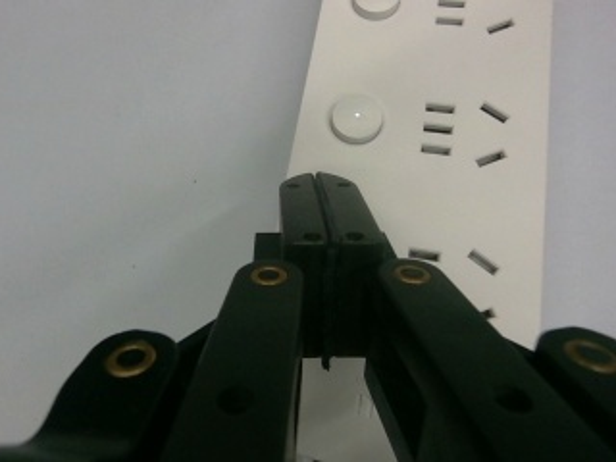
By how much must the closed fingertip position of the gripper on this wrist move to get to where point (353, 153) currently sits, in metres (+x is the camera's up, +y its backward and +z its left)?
(0.025, -0.011, -0.009)

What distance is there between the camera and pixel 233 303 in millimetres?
68

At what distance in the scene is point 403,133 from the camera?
123 mm

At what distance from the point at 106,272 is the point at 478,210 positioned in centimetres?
12.5

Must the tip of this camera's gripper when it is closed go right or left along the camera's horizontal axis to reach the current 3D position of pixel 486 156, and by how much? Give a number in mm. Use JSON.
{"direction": "right", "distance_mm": 46}

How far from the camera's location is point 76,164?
0.532 feet

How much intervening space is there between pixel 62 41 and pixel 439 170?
174mm

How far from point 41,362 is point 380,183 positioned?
13.0cm

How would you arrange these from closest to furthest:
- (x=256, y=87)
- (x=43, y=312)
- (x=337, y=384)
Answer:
(x=337, y=384)
(x=43, y=312)
(x=256, y=87)

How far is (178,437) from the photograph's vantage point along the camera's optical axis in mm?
46

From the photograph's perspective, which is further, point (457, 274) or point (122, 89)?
point (122, 89)

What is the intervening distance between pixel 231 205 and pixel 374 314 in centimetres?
8.7

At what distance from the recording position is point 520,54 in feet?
0.42

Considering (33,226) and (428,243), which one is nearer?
(428,243)

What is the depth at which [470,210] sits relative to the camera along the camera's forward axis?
0.379 feet

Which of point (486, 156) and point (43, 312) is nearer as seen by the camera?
point (486, 156)

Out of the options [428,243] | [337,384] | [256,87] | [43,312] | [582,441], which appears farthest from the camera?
[256,87]

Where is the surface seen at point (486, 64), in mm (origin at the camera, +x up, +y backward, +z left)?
(50, -127, -53)

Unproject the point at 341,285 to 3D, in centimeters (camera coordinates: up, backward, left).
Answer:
(-1.1, -8.1, -0.6)

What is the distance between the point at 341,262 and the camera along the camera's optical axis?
79 mm

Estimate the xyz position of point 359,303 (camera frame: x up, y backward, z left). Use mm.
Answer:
(-14, -82, -10)

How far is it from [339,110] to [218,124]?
0.06 metres

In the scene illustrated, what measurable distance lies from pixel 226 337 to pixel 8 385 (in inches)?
4.99

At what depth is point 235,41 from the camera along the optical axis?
0.569ft

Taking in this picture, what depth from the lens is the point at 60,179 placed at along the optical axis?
6.33 inches

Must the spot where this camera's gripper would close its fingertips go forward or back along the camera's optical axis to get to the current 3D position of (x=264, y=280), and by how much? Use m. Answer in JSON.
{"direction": "back", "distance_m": 0.038}

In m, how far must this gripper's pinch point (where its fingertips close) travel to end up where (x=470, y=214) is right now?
0.04
